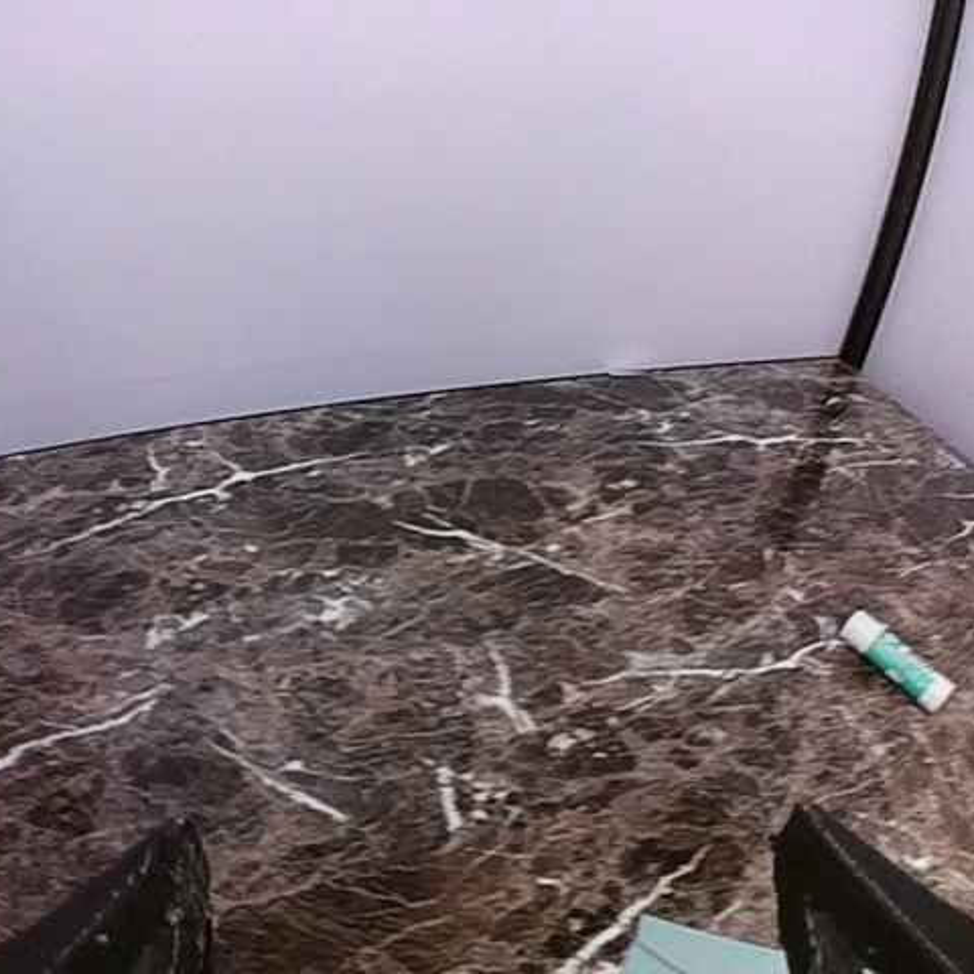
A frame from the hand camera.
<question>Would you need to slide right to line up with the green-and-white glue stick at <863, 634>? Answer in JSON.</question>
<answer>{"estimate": true}</answer>
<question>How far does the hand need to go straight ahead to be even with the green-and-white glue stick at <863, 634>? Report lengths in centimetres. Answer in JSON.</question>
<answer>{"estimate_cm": 28.3}</answer>
